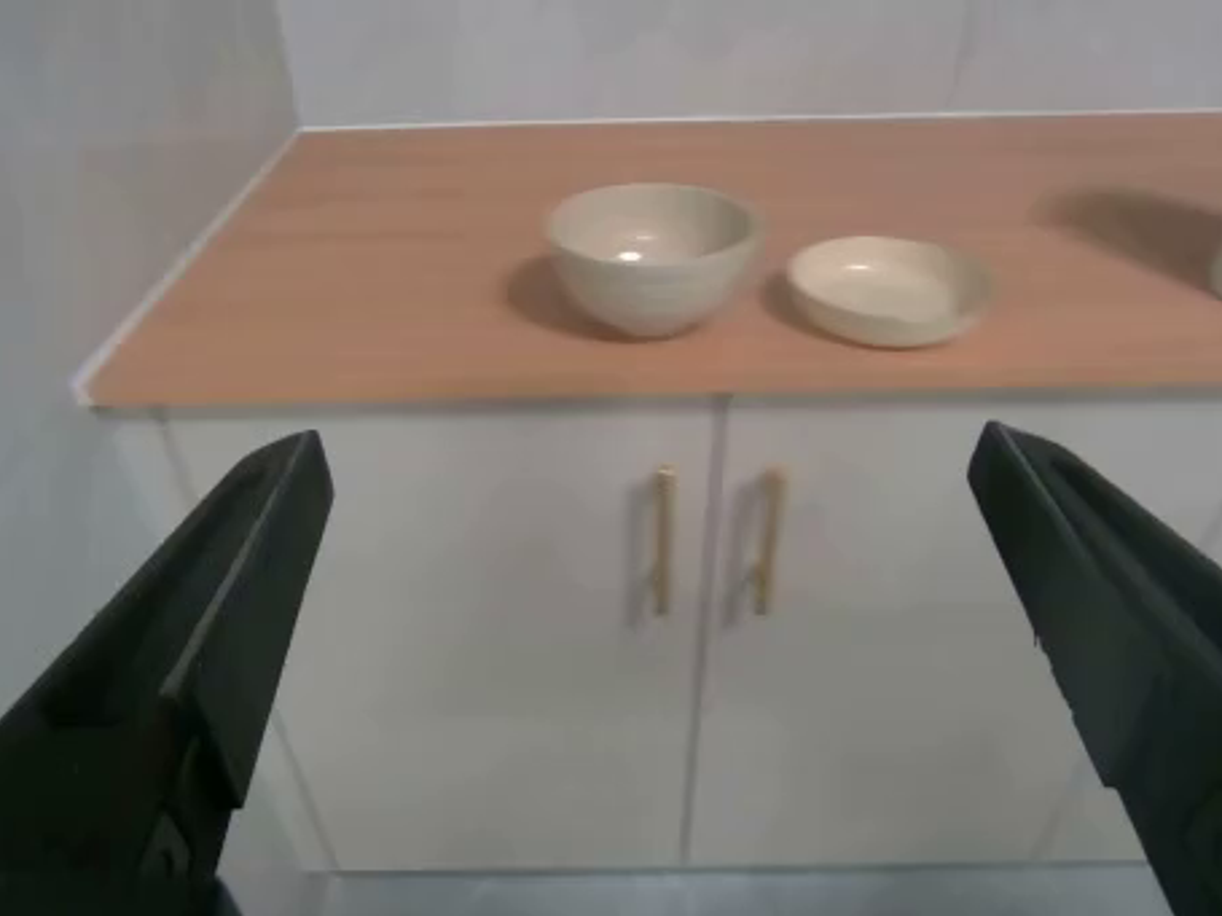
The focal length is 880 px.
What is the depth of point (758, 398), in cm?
56.8
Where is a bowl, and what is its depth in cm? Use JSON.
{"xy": [656, 243], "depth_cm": 62.6}
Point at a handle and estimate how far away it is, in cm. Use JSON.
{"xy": [774, 487], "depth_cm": 60.3}
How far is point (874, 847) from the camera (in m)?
0.93
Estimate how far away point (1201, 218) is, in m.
0.74
